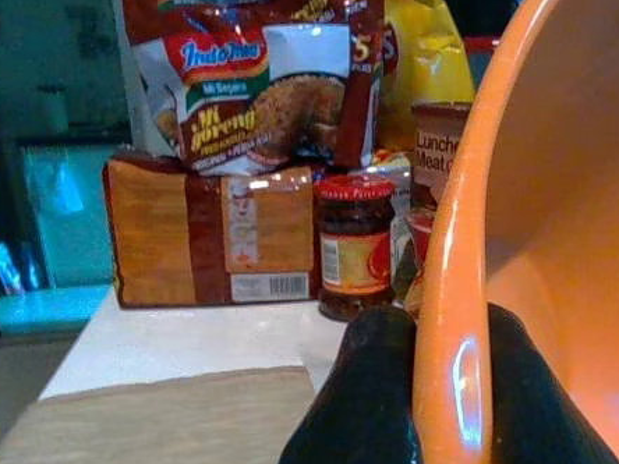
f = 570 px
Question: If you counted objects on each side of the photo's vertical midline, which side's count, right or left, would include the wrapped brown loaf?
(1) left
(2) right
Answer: (1) left

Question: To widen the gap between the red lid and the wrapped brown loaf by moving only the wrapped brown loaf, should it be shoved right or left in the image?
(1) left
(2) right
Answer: (1) left

